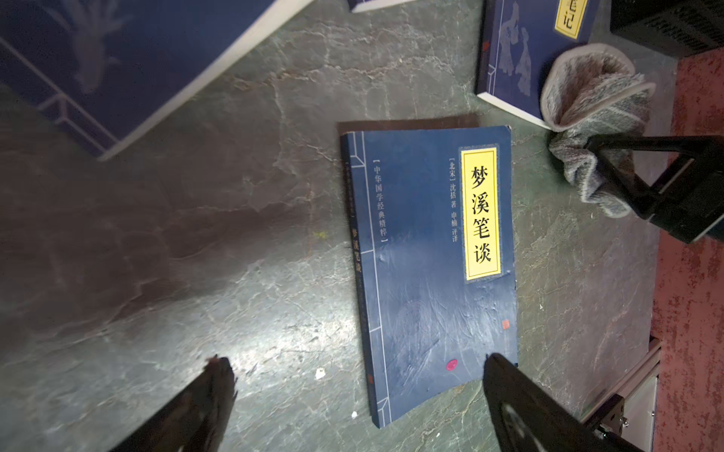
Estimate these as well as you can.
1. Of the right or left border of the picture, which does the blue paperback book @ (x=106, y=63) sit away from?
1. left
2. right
2
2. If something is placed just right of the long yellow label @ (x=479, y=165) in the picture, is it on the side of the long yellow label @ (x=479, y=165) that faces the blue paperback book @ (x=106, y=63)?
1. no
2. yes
1
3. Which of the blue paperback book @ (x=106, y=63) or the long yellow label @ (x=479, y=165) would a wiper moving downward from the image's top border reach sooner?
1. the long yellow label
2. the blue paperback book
2
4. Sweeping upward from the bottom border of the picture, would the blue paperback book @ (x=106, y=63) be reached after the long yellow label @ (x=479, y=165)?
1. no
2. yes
2
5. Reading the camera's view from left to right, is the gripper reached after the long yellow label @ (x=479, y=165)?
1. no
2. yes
1
